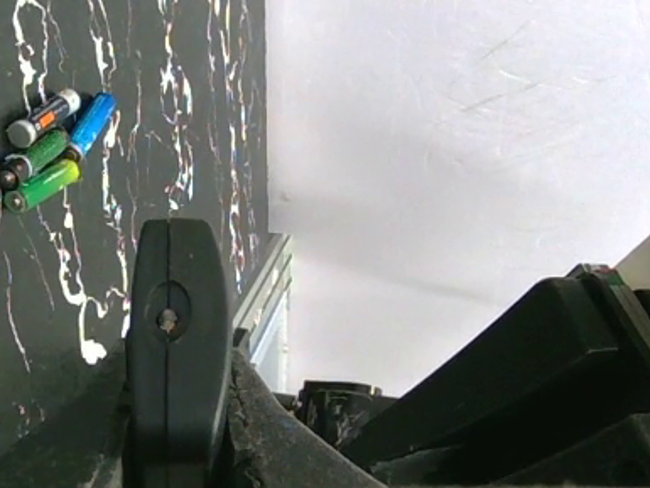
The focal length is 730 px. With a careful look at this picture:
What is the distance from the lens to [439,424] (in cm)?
19.9

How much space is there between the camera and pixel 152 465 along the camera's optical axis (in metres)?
0.092

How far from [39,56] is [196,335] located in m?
0.217

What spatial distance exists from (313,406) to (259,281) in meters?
0.194

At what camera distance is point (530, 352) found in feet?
0.622

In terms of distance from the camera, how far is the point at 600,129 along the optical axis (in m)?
0.700

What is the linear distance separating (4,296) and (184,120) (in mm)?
216

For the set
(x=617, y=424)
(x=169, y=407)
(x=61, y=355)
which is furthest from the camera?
(x=61, y=355)

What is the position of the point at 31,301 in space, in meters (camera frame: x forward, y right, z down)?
(0.278, -0.117, 0.023)

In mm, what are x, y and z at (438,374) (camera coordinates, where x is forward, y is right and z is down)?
(203, 30, 35)

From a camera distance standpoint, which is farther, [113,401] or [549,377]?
[549,377]

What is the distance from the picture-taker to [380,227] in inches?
30.24

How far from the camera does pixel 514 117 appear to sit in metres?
0.707

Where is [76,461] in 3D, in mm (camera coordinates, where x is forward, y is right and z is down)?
(82, -29, 26)

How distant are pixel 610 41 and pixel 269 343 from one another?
1.328ft

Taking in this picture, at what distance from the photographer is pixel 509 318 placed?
196 millimetres

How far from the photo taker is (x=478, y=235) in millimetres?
758

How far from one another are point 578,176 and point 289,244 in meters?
0.282

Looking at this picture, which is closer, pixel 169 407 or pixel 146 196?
pixel 169 407

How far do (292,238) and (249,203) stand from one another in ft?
0.518

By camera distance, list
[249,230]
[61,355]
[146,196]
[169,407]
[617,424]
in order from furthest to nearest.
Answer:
[249,230], [146,196], [61,355], [617,424], [169,407]

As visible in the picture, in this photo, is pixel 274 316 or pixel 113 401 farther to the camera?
pixel 274 316

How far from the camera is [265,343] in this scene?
28.51 inches
